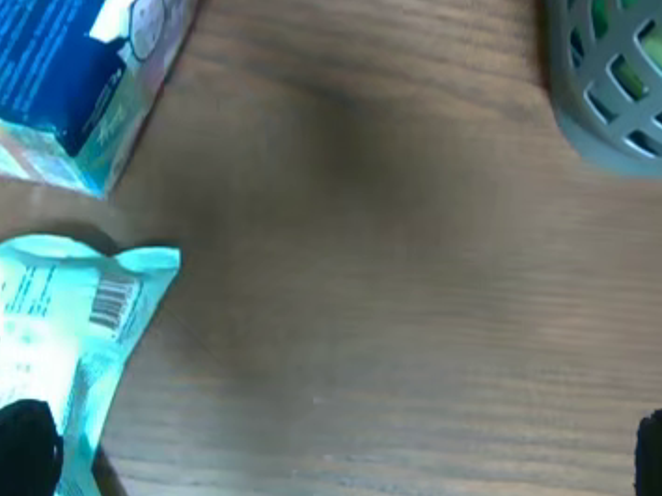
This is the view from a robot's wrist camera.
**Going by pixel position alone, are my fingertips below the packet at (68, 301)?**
yes

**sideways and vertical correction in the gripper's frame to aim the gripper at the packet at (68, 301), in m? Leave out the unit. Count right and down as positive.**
(-0.099, 0.047)

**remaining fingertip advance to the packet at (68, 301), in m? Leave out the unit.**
0.110

